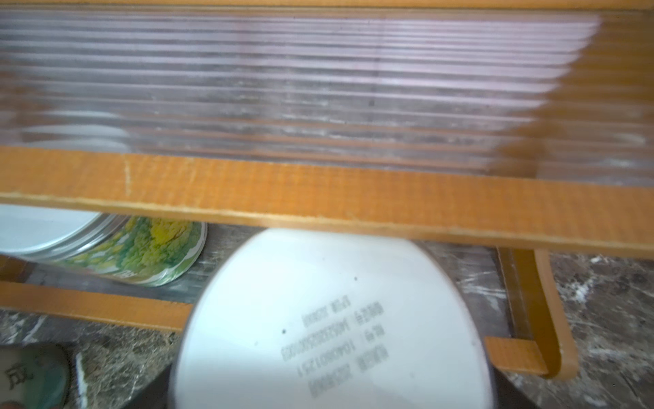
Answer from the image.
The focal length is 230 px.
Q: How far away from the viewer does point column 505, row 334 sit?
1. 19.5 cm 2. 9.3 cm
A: 1. 19.5 cm
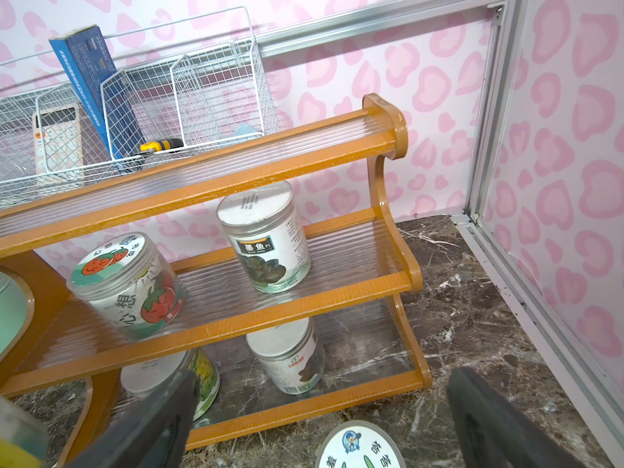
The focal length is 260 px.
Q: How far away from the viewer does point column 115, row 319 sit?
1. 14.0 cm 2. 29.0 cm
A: 2. 29.0 cm
